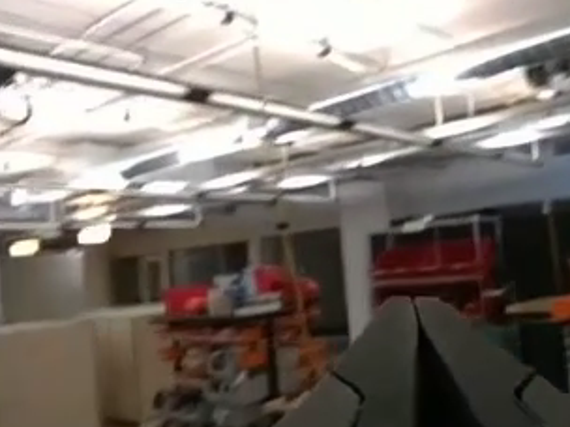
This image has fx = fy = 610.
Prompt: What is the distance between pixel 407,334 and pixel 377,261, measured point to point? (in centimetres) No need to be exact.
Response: 513 cm or so.

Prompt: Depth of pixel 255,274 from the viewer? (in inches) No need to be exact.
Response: It's roughly 138 in from the lens.

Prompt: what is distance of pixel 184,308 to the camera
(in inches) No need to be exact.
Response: Around 138 in.

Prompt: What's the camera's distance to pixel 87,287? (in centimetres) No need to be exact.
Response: Around 485 cm.

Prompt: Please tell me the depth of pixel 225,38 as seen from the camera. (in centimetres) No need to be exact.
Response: It's roughly 375 cm from the lens.

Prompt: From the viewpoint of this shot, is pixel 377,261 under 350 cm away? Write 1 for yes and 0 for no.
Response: 0

